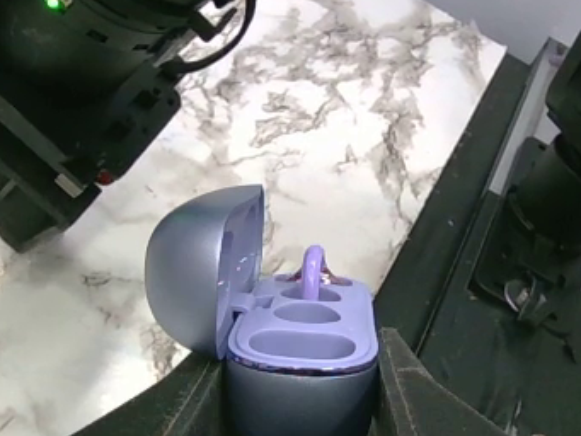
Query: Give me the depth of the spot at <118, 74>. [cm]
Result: About 22 cm.
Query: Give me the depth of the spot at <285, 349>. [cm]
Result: About 12 cm.
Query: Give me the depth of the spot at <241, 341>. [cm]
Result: About 11 cm.
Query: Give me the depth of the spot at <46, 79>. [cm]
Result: About 22 cm.
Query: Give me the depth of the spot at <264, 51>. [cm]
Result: About 51 cm.
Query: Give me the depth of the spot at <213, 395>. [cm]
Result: About 11 cm.
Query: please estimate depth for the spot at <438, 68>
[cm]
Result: About 59 cm.
